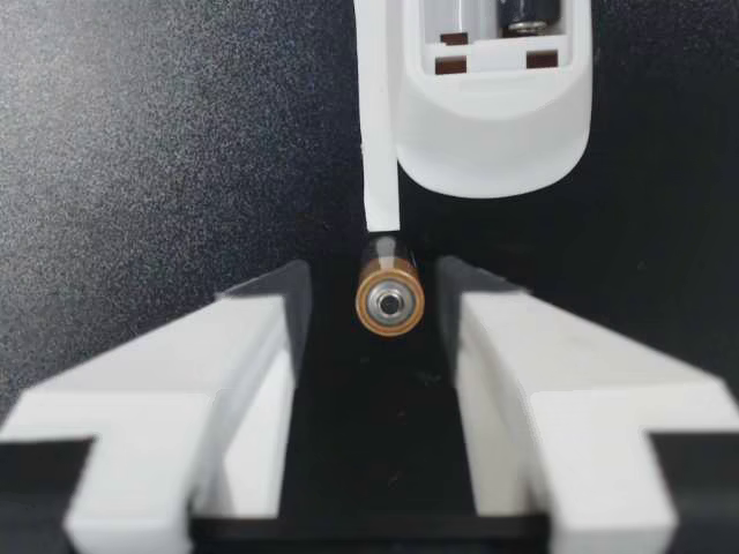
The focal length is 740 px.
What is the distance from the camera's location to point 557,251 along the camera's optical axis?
0.622 feet

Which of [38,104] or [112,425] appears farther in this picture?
[38,104]

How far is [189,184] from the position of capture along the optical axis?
0.187 metres

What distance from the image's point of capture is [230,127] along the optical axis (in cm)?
18.4

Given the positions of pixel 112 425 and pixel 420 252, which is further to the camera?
pixel 420 252

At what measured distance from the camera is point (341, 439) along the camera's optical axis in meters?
0.200

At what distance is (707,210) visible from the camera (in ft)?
0.613

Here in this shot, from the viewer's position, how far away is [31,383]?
197 millimetres

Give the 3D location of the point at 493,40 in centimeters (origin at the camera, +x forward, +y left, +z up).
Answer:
(15.8, -2.7, 5.3)

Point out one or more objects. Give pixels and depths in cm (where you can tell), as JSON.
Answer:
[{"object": "thin white strip", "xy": [379, 114], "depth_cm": 18.2}, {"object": "remote", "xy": [498, 114], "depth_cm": 16.1}, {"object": "loose battery", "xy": [392, 298]}]

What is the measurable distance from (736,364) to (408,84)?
11.5cm

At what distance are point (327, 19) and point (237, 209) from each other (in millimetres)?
52

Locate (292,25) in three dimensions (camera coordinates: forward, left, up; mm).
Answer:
(179, 18, 64)

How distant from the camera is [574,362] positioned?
0.242ft

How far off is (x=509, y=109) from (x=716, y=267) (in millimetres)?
74

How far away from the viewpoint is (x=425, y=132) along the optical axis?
0.167m

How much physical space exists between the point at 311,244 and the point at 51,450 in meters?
0.131
